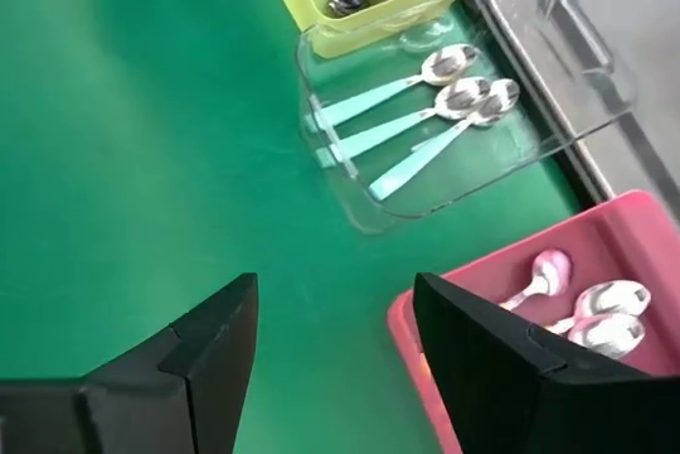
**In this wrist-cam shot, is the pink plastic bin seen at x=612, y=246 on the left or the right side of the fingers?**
right

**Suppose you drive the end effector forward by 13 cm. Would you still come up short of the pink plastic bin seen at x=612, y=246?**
yes

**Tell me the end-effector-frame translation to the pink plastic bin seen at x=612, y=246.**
right by 29.2 cm, down by 10.7 cm and forward by 27.3 cm

